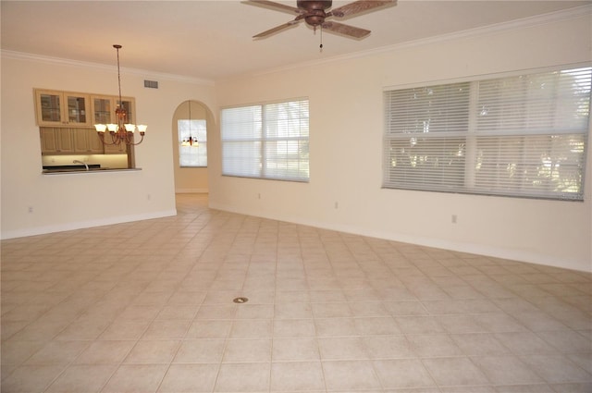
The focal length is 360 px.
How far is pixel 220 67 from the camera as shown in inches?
255

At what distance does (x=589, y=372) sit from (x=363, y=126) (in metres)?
4.06

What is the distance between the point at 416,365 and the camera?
90.2 inches

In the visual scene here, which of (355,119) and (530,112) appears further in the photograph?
(355,119)

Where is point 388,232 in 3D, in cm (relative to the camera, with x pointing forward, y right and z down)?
(546, 141, 55)

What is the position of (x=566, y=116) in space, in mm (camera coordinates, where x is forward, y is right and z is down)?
(3969, 2982, -877)

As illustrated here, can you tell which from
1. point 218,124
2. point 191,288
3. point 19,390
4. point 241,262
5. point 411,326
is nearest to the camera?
point 19,390

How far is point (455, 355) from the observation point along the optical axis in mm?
2398

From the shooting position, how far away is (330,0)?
254 centimetres

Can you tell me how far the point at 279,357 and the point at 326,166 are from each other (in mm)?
4081

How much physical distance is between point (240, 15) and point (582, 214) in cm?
429

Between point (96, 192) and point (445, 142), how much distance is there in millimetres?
5748

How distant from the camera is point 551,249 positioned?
415 centimetres

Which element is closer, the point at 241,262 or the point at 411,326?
the point at 411,326

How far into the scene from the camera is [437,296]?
11.0 ft

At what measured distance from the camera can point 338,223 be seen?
6.05 metres

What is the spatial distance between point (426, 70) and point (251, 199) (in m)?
4.08

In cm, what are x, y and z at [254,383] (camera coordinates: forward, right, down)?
(213, -24, 110)

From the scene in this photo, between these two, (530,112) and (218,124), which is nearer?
(530,112)

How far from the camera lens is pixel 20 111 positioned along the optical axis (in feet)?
17.9

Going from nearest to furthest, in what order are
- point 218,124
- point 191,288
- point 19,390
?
point 19,390, point 191,288, point 218,124

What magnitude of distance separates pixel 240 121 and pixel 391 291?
17.0 feet

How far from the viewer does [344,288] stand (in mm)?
3562
